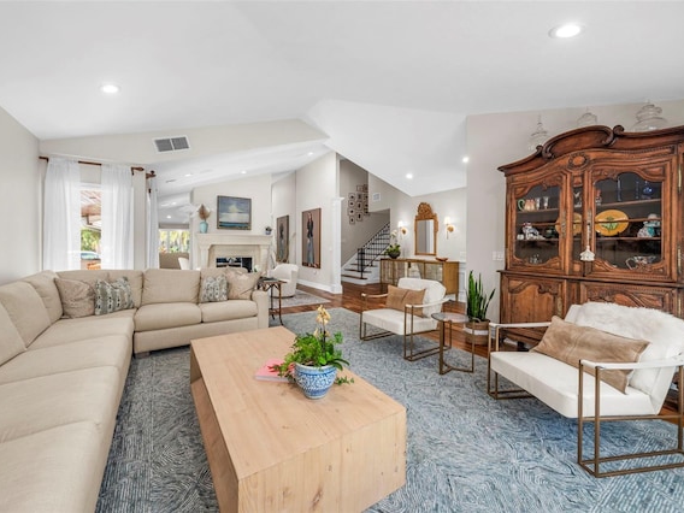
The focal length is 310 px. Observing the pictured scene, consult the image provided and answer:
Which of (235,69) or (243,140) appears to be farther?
(243,140)

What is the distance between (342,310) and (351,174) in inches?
198

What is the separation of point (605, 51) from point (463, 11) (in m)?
1.11

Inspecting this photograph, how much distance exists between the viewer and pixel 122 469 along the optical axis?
167 cm

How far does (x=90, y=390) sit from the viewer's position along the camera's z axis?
1629 millimetres

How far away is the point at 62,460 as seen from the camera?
43.6 inches

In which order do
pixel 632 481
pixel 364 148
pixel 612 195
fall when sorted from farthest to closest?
pixel 364 148 → pixel 612 195 → pixel 632 481

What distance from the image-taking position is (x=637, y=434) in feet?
6.81

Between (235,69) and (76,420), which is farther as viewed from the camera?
(235,69)

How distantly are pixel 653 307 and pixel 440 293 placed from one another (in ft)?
5.54

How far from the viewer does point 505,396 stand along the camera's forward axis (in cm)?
251

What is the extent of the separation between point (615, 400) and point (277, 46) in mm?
3413

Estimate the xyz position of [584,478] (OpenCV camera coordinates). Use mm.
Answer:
(1267, 1163, 1680)

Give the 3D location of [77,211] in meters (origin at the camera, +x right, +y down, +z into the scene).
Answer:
(-3.35, -0.57, 3.91)

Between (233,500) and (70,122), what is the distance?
4.07 m

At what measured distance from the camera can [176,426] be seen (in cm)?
207

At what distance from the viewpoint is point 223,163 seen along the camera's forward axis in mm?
5357

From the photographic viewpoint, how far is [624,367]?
1710 mm

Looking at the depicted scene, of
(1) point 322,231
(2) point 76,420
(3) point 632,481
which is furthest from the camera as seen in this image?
(1) point 322,231

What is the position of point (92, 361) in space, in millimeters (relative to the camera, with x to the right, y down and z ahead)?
(-1621, 682, 2000)

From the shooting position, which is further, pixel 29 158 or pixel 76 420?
pixel 29 158

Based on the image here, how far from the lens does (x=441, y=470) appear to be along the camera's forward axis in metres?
1.72

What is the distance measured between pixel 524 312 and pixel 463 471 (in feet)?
6.74
